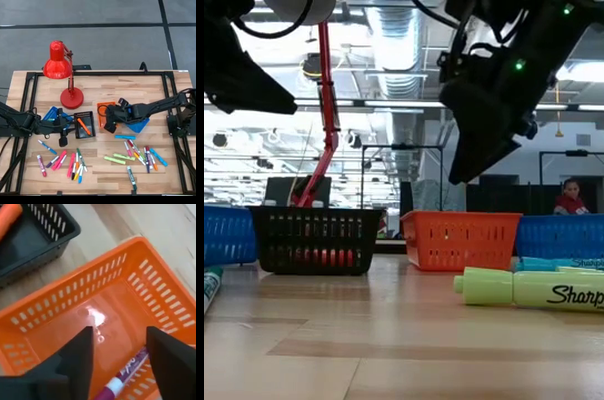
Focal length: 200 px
What depth does the camera see the purple marker at (120, 377) at? No need to be exact. Use a full sentence.
In this image, the depth of the purple marker at (120, 377) is roughly 0.17 m.
What's the vertical misalignment between the gripper heading and the purple marker at (120, 377), seen in the wrist cam? No need to be exact. Use a full sentence.
Seen from the wrist camera, the purple marker at (120, 377) sits off the gripper axis vertically, at 0.07 m down.
